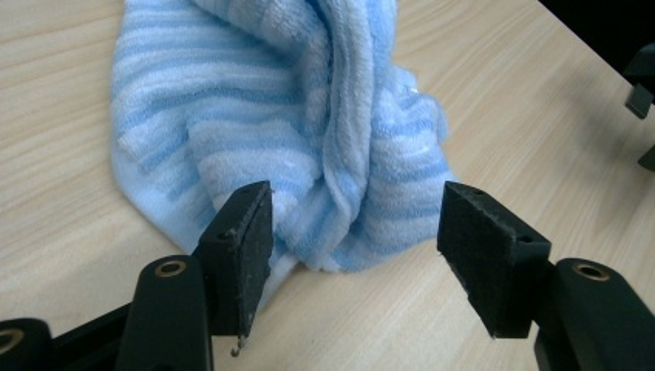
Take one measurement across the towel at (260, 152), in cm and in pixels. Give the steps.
Real span ≈ 14.2 cm
Edge pixels: (110, 152), (442, 152)
Span in pixels = 442 - 110 = 332 px
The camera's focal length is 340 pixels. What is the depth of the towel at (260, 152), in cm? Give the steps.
Distance from the camera = focal length · real span / span in pixels = 340 · 14.2 / 332 = 14.5 cm
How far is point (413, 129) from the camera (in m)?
0.129
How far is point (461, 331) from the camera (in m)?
0.175
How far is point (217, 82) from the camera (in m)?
0.158
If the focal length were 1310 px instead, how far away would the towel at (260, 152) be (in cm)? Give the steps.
Distance from the camera = focal length · real span / span in pixels = 1310 · 14.2 / 332 = 56.0 cm
